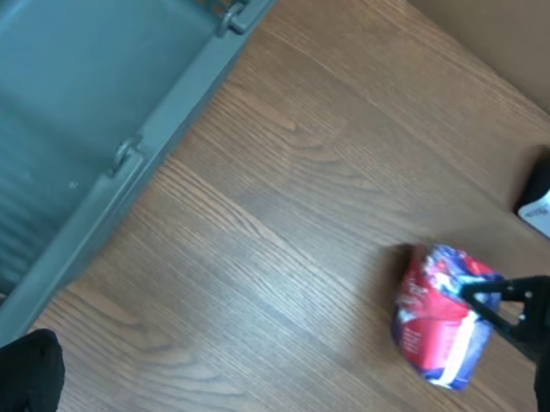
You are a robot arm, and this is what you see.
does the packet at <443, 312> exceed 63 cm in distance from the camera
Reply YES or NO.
NO.
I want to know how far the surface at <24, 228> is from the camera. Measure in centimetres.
46.2 cm.
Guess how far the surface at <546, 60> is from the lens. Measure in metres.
0.573 m.
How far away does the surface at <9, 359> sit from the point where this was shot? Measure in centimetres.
8.3 cm.
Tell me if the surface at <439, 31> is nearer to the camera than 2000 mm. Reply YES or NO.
YES.
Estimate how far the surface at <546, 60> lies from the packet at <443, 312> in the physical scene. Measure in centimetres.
37.5 cm.
